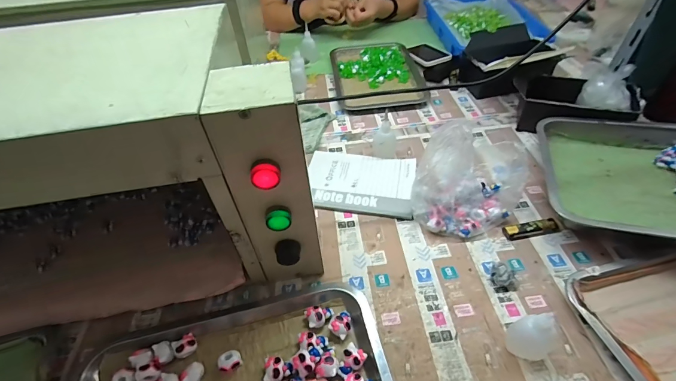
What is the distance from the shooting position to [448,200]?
0.525 m

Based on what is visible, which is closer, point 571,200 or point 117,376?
point 117,376

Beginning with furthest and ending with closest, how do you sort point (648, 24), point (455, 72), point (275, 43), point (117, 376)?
point (275, 43) → point (455, 72) → point (648, 24) → point (117, 376)

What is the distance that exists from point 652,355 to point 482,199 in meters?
0.265

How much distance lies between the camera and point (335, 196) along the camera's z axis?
57.6 centimetres

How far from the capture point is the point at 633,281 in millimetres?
437

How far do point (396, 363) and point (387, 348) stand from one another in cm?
2.0

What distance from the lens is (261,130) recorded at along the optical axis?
30.1 centimetres

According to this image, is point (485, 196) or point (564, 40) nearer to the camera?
point (485, 196)

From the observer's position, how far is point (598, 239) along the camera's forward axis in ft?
1.596

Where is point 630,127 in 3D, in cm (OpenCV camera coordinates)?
(49.2, -10.6, 56.6)

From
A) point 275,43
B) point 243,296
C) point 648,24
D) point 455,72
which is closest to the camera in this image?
point 243,296

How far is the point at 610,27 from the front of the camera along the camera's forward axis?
0.700 meters

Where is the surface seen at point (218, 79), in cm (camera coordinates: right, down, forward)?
(-11.3, -10.4, 31.7)

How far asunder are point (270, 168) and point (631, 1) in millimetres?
775

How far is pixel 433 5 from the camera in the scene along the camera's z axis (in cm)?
99.7

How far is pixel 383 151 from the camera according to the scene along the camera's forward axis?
0.636 metres

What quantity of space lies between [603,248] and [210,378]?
549mm

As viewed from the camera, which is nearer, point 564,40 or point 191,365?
point 191,365

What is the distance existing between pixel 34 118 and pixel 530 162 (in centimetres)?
69.6

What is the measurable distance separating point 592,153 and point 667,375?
0.349 meters

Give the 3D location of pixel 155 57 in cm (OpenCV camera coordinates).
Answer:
(-19.3, -14.0, 35.6)

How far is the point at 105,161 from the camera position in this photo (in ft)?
1.014
